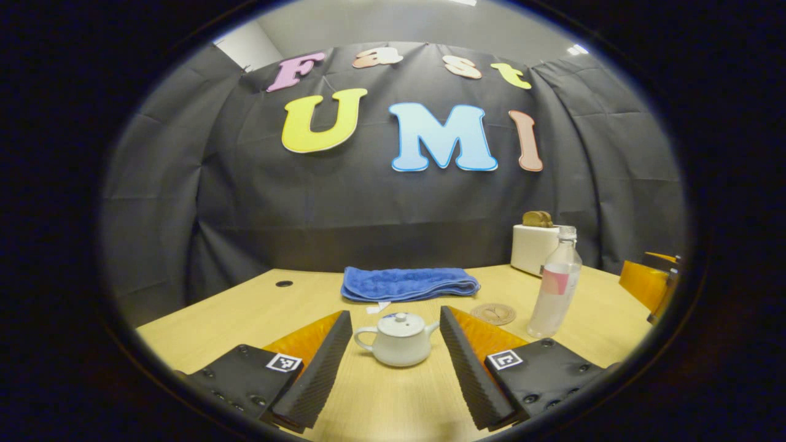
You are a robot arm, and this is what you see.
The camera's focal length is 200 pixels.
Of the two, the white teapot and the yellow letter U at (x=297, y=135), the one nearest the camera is the white teapot.
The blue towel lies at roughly 50.1 cm from the camera.
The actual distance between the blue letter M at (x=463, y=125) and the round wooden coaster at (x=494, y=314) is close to 70.0 cm.
